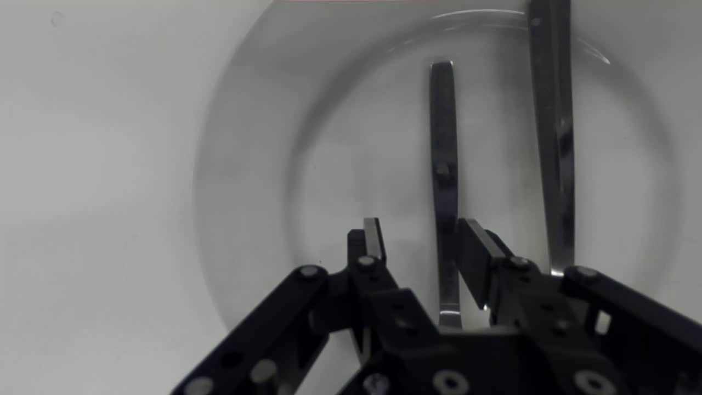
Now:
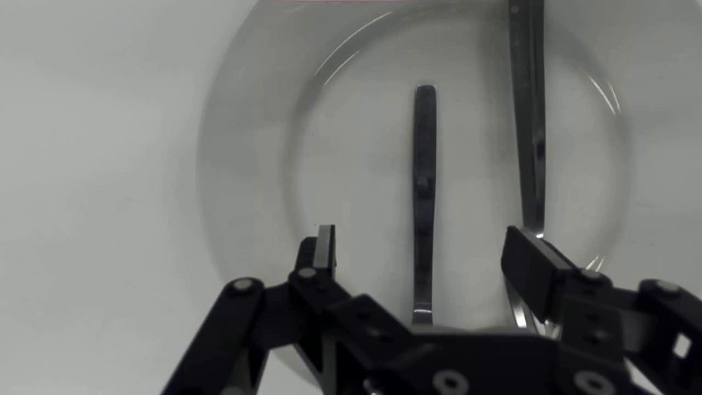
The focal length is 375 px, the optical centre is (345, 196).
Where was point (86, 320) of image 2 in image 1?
[100, 353]
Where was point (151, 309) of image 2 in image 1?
[161, 344]
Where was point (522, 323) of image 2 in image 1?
hidden
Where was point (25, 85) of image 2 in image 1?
[31, 123]
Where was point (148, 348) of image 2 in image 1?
[160, 381]
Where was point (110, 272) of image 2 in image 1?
[120, 306]
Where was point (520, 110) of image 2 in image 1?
[544, 136]
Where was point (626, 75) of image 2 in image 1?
[672, 90]
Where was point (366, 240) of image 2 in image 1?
hidden
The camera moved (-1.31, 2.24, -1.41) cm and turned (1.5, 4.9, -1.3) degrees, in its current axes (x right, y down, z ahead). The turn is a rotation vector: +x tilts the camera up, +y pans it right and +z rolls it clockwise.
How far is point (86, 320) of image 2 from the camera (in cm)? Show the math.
In image 1: (100, 353)
Lens distortion: small
Without the rotation = (100, 353) rotated by (-1.5, -4.9, 1.3) degrees = (44, 369)
Shift in y = 369 − 320 = 49 px
Pixels from centre = 369 − 196 = 173 px
Depth = (focal length × move down − pixels from centre × move ahead) / shift = (375 × 2.24 − 173 × (-1.41)) / 49 = (840 − (-243.93)) / 49 = 1083.93 / 49 = 22.1 cm
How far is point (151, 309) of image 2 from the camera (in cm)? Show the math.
In image 1: (161, 344)
Lens distortion: small
Without the rotation = (161, 344) rotated by (-1.5, -4.9, 1.3) degrees = (113, 358)
Shift in y = 358 − 309 = 49 px
Pixels from centre = 358 − 196 = 162 px
Depth = (focal length × move down − pixels from centre × move ahead) / shift = (375 × 2.24 − 162 × (-1.41)) / 49 = (840 − (-228.42)) / 49 = 1068.42 / 49 = 21.8 cm
